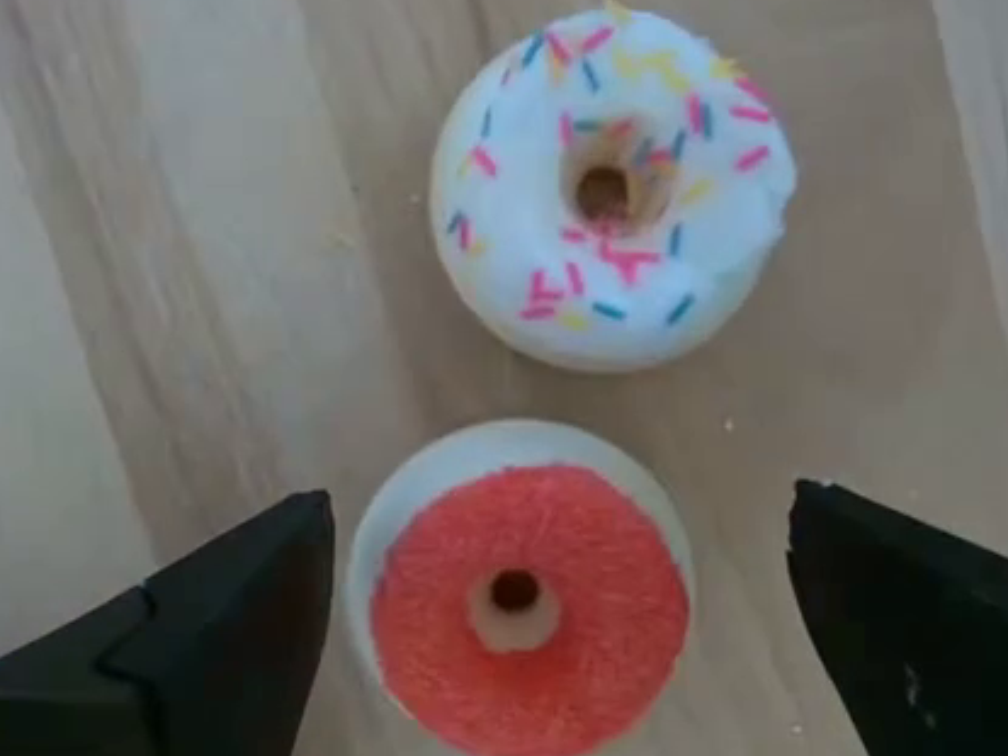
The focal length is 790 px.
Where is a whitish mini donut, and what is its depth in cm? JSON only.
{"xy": [613, 164], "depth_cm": 11.5}
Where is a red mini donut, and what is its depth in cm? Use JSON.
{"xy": [528, 708], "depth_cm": 10.8}
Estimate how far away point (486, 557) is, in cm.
10.7
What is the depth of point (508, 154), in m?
0.10
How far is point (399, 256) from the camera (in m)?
0.13
